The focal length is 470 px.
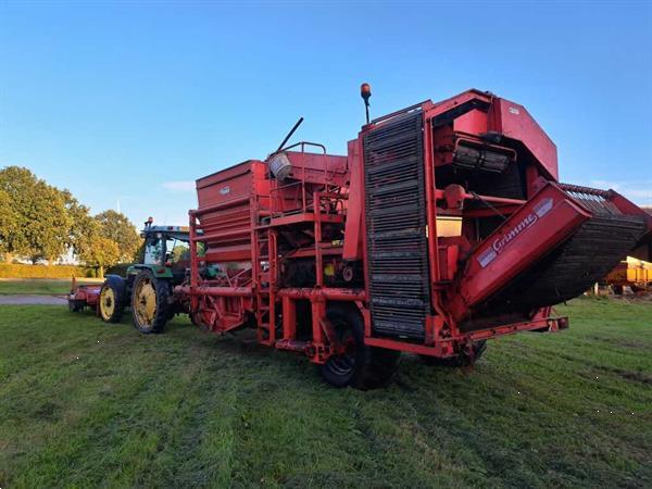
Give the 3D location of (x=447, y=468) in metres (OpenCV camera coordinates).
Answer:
(0.90, 1.67, 3.50)

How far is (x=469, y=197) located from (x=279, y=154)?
3440mm

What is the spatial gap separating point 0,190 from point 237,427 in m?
48.4

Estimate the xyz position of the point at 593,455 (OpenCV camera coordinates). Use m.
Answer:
(2.11, 1.67, 3.72)

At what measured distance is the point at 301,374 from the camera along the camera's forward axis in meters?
6.48

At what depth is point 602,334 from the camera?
31.0ft

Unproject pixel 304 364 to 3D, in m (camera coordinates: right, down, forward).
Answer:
(-0.32, 1.80, 7.06)

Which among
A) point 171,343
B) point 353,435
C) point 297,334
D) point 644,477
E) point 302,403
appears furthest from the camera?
point 171,343

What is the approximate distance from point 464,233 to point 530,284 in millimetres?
1190

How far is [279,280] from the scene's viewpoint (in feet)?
22.7

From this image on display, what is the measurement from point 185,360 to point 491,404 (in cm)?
472

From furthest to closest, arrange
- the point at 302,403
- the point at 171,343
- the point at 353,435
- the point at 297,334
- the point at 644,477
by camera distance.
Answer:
the point at 171,343
the point at 297,334
the point at 302,403
the point at 353,435
the point at 644,477

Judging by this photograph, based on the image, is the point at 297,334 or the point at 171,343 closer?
the point at 297,334

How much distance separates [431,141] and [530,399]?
9.83 ft

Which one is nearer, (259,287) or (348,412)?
(348,412)

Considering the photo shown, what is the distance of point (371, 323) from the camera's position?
516 centimetres

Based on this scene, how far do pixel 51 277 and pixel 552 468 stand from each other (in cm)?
5124

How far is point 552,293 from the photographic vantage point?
4.83 meters

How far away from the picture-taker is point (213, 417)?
15.1 feet

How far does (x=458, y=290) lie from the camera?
4.57 m

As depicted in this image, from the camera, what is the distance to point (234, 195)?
26.0 feet

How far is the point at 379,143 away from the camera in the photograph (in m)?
5.12
